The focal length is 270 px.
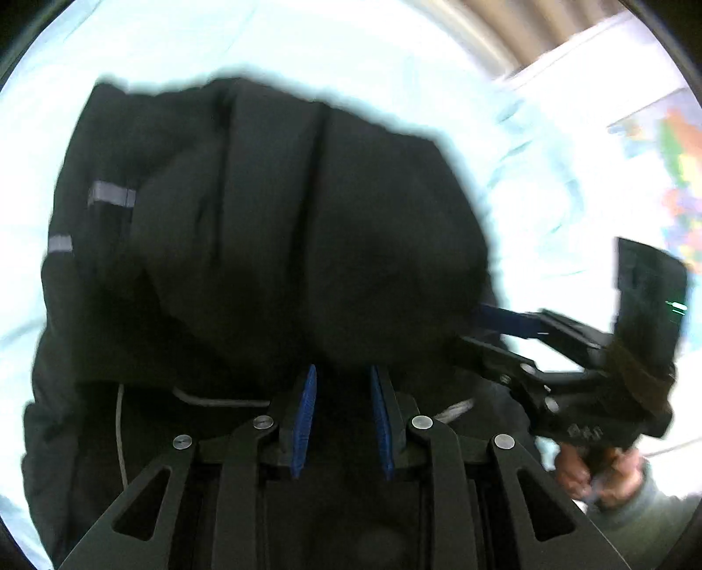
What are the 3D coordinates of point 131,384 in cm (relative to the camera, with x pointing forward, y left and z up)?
(9.6, 10.2, -4.1)

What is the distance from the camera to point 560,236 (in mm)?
498

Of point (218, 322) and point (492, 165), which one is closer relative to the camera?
point (218, 322)

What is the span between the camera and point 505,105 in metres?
0.549

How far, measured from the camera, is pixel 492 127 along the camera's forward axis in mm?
520

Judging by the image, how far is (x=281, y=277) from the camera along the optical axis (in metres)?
0.140

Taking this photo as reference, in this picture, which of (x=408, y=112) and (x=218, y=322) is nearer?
(x=218, y=322)

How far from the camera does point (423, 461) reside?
64 mm

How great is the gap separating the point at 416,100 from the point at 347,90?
18.4 centimetres

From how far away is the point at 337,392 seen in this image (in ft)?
0.500

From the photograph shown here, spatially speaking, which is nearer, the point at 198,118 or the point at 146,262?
the point at 146,262

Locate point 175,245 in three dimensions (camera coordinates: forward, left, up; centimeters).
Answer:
(12.0, 8.8, 2.8)

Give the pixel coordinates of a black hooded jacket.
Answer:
(272,210)

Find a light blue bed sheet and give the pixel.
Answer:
[263, 39]

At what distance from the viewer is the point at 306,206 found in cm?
14.9

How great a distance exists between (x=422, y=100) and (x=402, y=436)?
59.7 cm

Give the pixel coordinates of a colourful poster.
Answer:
[679, 175]

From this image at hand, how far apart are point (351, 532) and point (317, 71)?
53.9cm

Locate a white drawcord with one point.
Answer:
(210, 401)

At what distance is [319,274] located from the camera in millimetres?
146

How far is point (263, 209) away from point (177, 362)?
0.092 meters
